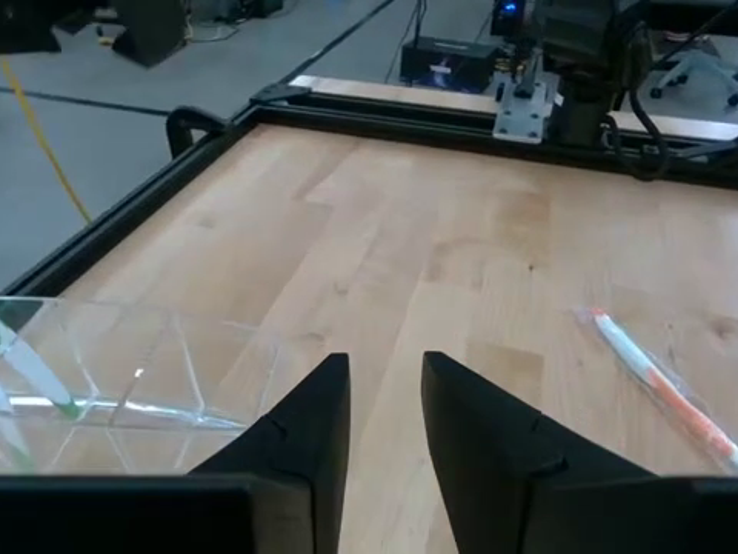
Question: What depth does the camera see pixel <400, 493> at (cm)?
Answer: Approx. 25.2 centimeters.

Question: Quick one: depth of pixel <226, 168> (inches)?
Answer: Approx. 20.2 inches.

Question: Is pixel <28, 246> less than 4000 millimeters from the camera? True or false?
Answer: True.

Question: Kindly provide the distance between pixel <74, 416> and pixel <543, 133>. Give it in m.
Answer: Approx. 0.503 meters.

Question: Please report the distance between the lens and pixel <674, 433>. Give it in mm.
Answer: Approx. 287 millimeters.

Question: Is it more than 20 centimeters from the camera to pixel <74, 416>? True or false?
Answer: True.

